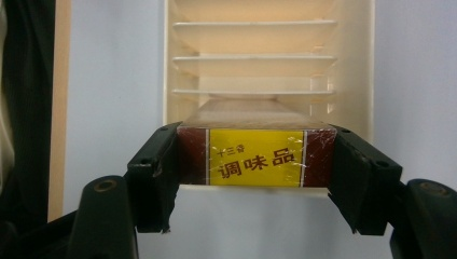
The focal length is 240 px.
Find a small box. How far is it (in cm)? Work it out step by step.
Pixel: (252, 144)
Opposite edges: (179, 142), (333, 142)
Size in pixels = 333 - 179 = 154 px
True size ~ 5.6 cm
Distance = focal length * true size / size in pixels = 240 * 5.6 / 154 = 8.7 cm
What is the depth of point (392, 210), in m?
0.070
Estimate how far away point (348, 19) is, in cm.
15.9
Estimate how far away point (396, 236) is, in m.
0.068
